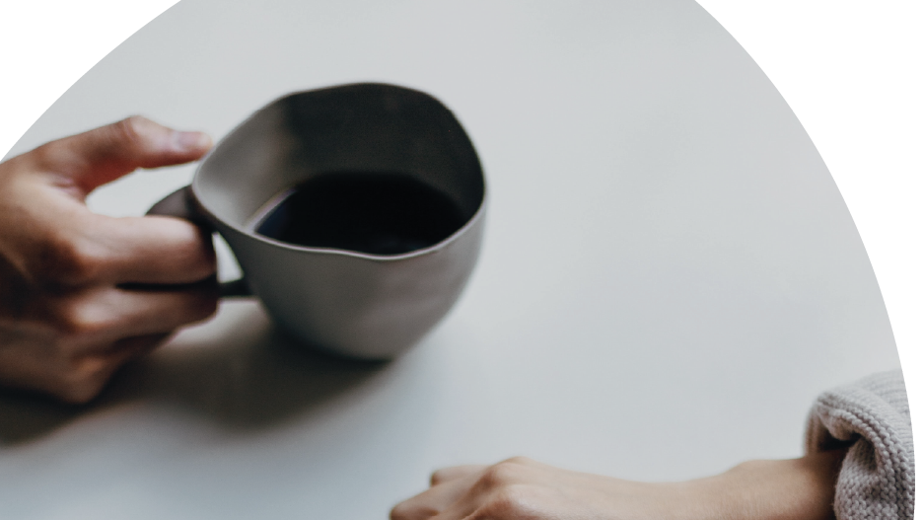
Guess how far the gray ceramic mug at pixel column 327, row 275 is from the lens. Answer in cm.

40.8

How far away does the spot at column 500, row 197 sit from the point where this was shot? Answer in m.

0.496

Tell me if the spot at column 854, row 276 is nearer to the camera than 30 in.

yes

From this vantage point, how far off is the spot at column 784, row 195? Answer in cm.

48.3

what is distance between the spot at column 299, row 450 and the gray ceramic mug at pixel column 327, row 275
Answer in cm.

6.2

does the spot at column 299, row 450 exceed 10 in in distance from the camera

yes

